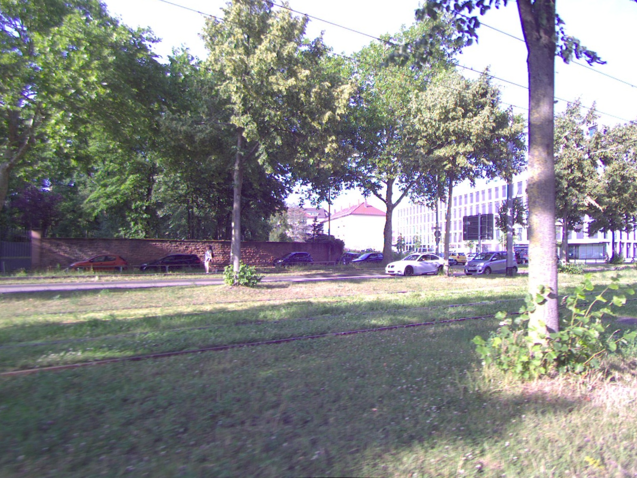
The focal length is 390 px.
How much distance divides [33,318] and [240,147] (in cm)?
804

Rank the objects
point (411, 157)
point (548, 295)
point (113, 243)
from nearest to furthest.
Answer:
point (548, 295)
point (411, 157)
point (113, 243)

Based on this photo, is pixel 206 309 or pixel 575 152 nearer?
pixel 206 309

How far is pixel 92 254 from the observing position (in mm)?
30089

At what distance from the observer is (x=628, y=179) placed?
86.3ft

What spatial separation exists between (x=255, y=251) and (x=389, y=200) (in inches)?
556

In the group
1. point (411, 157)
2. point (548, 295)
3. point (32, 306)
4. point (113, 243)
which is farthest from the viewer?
point (113, 243)

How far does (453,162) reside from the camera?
20087 millimetres

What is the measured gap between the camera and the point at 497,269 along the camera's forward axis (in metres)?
23.0

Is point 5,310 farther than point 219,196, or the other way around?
point 219,196

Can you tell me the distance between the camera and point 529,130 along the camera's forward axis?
12.7ft

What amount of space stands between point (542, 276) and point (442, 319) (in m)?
3.96

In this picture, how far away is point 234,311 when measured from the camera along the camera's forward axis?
319 inches

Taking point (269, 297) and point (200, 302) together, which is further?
point (269, 297)

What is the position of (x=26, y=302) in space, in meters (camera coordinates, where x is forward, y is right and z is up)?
(10.08, -7.19, -1.50)

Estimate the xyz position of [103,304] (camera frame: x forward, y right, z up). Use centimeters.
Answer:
(969, -513, -150)

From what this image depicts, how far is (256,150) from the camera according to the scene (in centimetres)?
1352

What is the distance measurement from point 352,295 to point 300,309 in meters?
2.98

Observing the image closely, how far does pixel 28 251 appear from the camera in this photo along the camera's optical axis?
100ft

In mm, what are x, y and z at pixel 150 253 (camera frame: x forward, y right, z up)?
(33742, -14040, -1228)

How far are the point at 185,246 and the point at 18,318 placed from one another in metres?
28.4

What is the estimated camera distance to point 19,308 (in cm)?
919

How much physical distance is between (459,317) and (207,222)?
40642 mm
